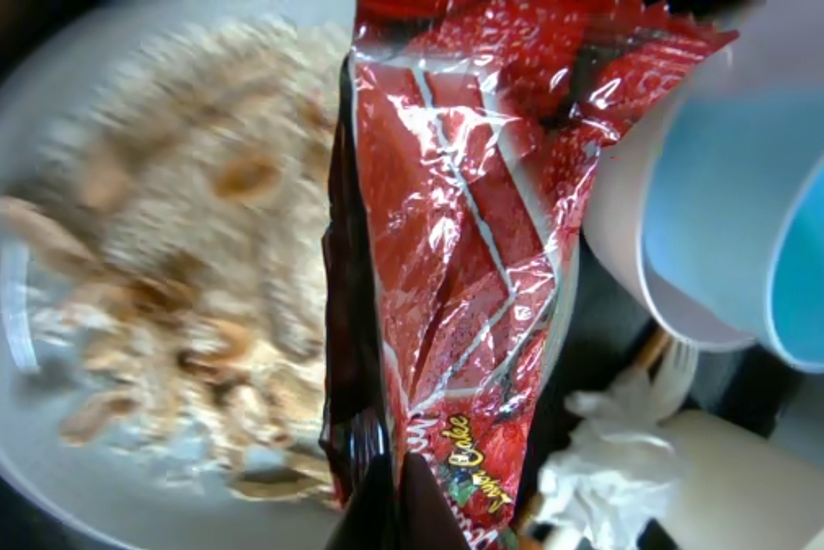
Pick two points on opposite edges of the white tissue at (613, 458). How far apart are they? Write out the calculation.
Real size ≈ 7.5 cm
Endpoints: (576, 527), (650, 391)
Size in the image = √((650 - 576)² + (527 - 391)²) = 155 px
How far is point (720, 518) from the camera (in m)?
0.223
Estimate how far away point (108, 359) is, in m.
0.153
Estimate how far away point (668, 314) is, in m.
0.181
